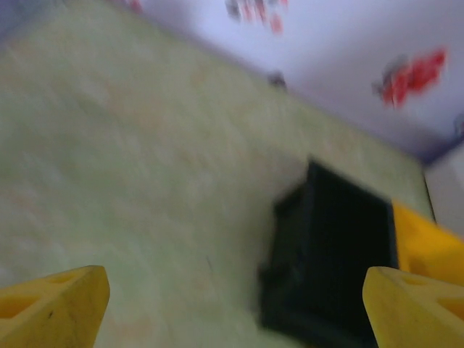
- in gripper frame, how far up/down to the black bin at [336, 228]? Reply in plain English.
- The gripper should go 163 mm down.
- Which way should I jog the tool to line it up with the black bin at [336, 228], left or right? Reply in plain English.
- Measured against the claw, the black bin lies right.
